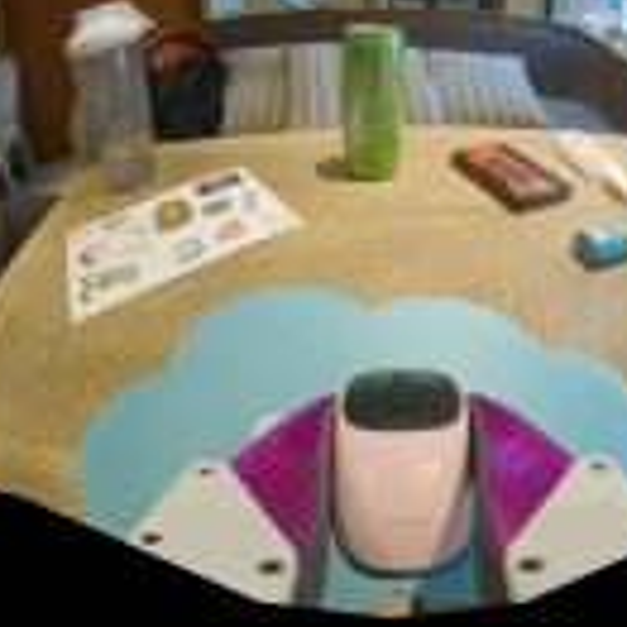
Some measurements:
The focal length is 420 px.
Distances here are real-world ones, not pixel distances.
* **Euclidean pixel [500, 509]–pixel [514, 452]:** 2.8 cm
* **measured depth of pixel [576, 519]:** 7.1 cm
* **true distance pixel [576, 519] to pixel [399, 117]:** 38.3 cm
